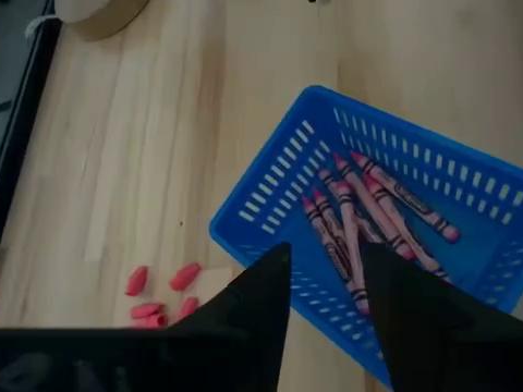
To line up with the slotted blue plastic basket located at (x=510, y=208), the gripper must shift right.
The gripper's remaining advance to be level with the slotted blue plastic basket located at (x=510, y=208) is 2.9 in.
